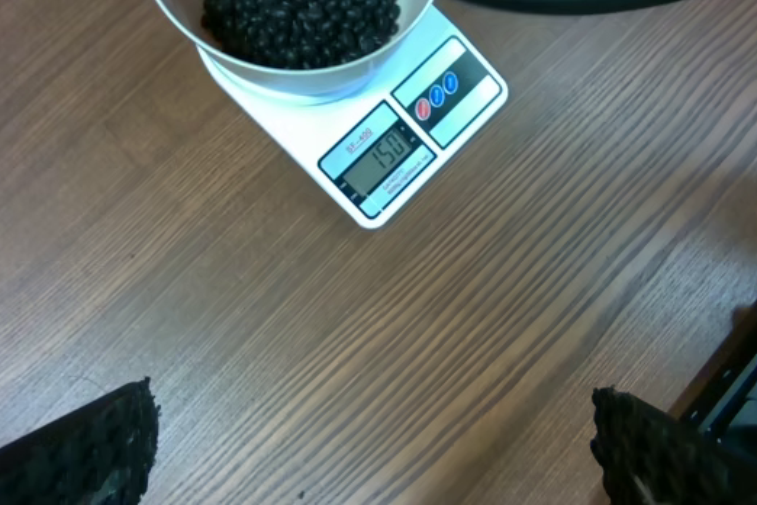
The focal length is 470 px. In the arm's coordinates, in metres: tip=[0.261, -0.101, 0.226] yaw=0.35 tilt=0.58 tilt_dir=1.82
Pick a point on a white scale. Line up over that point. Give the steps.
White scale: pixel (373, 141)
Going straight down, the gripper lands at: (363, 333)
Gap right in the picture ≈ 0.005 m
Gap up in the picture ≈ 0.132 m
Picture right, in the arm's axes = (cos(yaw), sin(yaw)) = (cos(0.35), sin(0.35)) = (0.939, 0.343)
Picture up, in the arm's axes = (-sin(yaw), cos(yaw)) = (-0.343, 0.939)
Move = gap right × picture right + gap up × picture up = 0.005 × (0.939, 0.343) + 0.132 × (-0.343, 0.939) = (-0.041, 0.126) m
New position = tip + move = (0.261, -0.101) + (-0.041, 0.126) = (0.220, 0.025) m
Distance to move = √((-0.041)² + 0.126²) = 0.133 m
Lined up before the move (within 0.02 m)? 0.133 ≥ 0.02, so no
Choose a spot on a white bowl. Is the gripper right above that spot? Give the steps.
White bowl: pixel (295, 77)
Going straight down, the gripper lands at: (363, 333)
Gap right in the picture ≈ -0.040 m
Gap up in the picture ≈ 0.140 m
Picture right, in the arm's axes = (cos(yaw), sin(yaw)) = (cos(0.35), sin(0.35)) = (0.939, 0.343)
Picture up, in the arm's axes = (-sin(yaw), cos(yaw)) = (-0.343, 0.939)
Move = gap right × picture right + gap up × picture up = -0.040 × (0.939, 0.343) + 0.140 × (-0.343, 0.939) = (-0.086, 0.118) m
New position = tip + move = (0.261, -0.101) + (-0.086, 0.118) = (0.175, 0.017) m
Distance to move = √((-0.086)² + 0.118²) = 0.146 m
Lined up (within 0.02 m)? 0.146 ≥ 0.02, so no
